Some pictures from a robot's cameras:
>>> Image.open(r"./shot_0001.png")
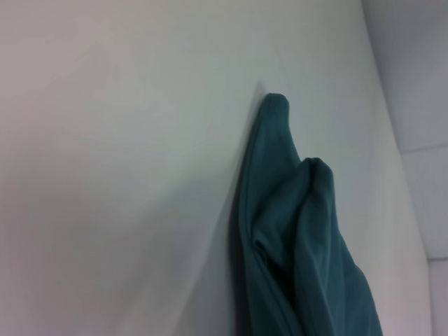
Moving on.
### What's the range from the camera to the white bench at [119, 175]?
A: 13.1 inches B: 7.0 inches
B: 7.0 inches

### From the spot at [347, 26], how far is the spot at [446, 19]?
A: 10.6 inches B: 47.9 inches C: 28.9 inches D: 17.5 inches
A: 10.6 inches

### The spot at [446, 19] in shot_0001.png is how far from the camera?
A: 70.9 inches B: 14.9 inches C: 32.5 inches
C: 32.5 inches

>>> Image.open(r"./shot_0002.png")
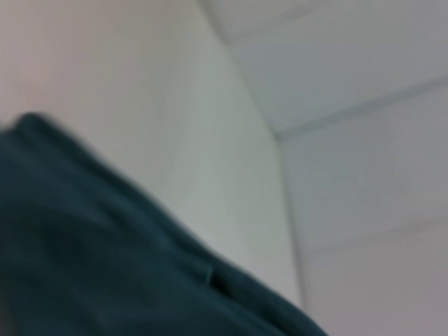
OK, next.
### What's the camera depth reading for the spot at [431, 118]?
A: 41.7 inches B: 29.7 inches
A: 41.7 inches

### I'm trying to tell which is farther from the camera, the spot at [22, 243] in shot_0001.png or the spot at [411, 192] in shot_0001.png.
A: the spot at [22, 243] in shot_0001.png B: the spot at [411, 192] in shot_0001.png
B: the spot at [411, 192] in shot_0001.png

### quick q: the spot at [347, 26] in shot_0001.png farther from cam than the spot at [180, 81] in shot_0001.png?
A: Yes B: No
A: Yes

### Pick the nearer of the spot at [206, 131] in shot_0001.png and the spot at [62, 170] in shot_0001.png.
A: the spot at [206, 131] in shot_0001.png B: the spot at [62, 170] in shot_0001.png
B: the spot at [62, 170] in shot_0001.png

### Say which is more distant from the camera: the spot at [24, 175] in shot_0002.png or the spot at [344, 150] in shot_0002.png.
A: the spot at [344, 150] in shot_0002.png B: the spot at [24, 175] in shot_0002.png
A: the spot at [344, 150] in shot_0002.png

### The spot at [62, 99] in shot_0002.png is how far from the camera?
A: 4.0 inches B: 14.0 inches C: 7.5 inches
B: 14.0 inches

